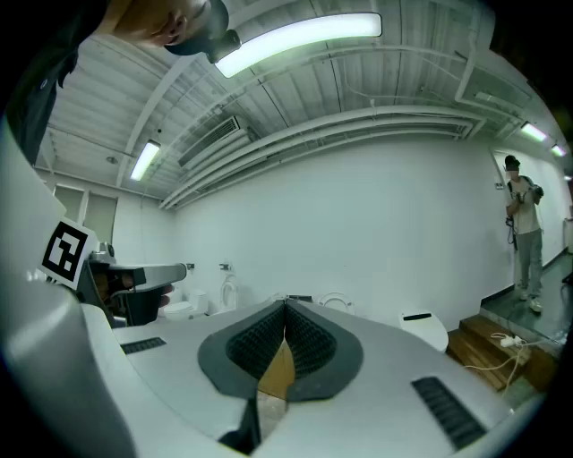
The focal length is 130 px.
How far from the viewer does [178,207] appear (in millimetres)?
2961

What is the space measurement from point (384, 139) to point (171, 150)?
3198 mm

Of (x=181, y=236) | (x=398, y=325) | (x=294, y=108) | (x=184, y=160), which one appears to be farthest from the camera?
(x=181, y=236)

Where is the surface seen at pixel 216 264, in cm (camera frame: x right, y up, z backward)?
(-123.9, -59.9, -218.1)

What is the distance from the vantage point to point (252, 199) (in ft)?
6.715

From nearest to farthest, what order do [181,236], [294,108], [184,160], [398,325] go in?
[398,325], [294,108], [184,160], [181,236]

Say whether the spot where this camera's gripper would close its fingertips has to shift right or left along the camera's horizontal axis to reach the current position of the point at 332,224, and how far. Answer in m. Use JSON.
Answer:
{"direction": "right", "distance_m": 0.541}

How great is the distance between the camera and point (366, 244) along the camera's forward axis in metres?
1.340

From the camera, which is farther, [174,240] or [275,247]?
[174,240]

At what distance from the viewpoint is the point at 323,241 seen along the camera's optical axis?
1.535m

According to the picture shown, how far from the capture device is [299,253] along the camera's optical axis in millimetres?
1628

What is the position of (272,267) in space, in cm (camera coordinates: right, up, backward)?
(-18.6, -49.8, -174.2)

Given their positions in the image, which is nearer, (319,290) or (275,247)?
(319,290)

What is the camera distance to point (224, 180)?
2.308 metres

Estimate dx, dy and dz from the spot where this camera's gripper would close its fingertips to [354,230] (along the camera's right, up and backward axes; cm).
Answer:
(76.9, 5.3, -130.6)

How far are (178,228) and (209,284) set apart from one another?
1.880 meters

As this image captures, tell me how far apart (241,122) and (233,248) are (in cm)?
177.5

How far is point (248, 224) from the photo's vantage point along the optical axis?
6.582 feet

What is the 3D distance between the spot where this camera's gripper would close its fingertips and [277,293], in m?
1.737

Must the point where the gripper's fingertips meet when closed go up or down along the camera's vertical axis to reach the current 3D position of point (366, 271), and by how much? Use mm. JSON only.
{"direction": "down", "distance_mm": 391}

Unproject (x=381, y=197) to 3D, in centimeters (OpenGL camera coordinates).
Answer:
(108.6, 37.9, -133.2)

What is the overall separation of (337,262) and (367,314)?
68.7 centimetres

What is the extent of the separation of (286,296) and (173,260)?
3.154 meters

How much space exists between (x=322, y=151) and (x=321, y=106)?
0.599m

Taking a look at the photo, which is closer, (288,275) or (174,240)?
(288,275)

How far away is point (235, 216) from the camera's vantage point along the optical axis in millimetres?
2136

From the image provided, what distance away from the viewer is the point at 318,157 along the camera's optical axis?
171.5 centimetres
